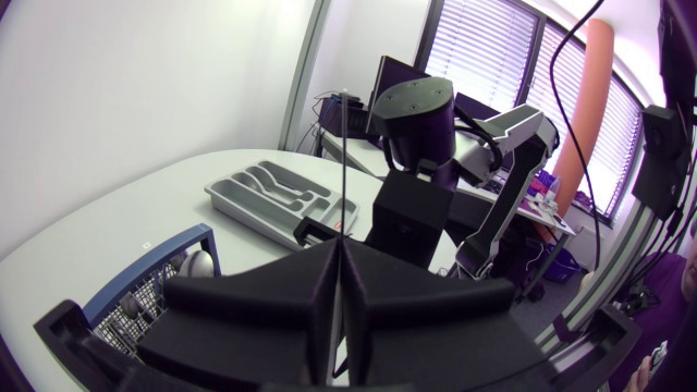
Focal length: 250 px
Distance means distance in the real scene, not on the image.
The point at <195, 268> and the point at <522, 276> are 204.5 cm apart.
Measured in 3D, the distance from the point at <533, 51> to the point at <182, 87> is 288.3 cm.
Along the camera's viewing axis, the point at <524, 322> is 127.9 cm out.
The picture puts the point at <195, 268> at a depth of 19.9 cm.
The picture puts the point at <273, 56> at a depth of 108.5 cm.
